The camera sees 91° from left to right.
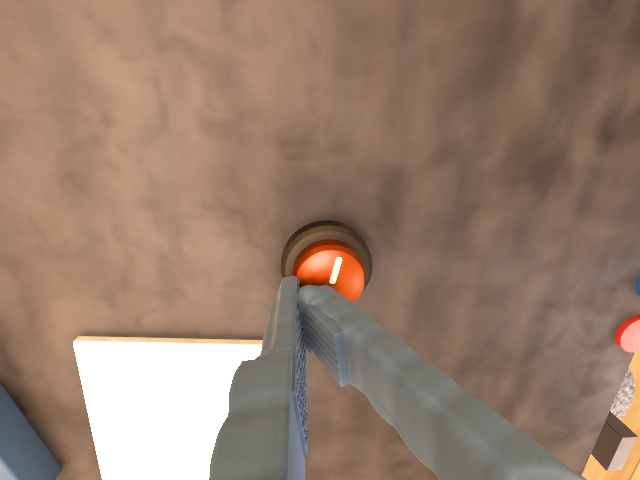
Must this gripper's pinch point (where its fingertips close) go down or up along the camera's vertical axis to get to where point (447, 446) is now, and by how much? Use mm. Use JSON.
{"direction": "down", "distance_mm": 25}

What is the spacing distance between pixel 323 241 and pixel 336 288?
0.101 ft

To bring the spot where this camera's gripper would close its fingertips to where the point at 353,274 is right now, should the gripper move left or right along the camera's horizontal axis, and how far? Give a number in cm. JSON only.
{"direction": "right", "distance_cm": 3.2}

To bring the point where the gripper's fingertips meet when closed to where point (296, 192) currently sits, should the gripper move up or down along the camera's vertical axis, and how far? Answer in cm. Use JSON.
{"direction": "up", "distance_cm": 6.9}

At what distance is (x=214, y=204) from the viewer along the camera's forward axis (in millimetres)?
207

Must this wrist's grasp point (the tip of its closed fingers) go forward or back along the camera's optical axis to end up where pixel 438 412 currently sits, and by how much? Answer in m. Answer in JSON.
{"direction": "back", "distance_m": 0.102}

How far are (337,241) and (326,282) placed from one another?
0.027m

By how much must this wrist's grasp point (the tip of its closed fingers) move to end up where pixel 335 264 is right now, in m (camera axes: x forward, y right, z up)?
(-0.012, 0.020, 0.023)

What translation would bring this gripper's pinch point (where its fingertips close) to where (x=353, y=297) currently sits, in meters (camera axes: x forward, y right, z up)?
(0.001, 0.032, 0.001)

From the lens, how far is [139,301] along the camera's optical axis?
8.94 inches

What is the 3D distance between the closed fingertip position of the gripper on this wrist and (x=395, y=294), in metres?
0.080

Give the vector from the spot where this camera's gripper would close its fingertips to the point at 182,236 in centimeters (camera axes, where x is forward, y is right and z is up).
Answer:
(1.3, -8.2, 4.0)

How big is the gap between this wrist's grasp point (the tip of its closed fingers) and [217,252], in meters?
0.070

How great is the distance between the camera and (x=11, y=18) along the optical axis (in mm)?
166

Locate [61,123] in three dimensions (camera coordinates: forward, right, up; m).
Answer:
(0.184, -0.151, 0.068)

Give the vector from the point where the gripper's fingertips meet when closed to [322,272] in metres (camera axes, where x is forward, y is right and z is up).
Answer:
(-0.008, 0.013, 0.018)

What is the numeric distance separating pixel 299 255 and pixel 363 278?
4.3 centimetres

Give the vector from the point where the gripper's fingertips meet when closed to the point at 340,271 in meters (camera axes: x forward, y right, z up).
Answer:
(-0.007, 0.024, 0.019)

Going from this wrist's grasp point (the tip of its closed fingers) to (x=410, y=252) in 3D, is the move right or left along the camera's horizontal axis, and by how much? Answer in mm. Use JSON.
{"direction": "right", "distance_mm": 77}

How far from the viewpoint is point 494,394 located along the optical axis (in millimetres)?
285
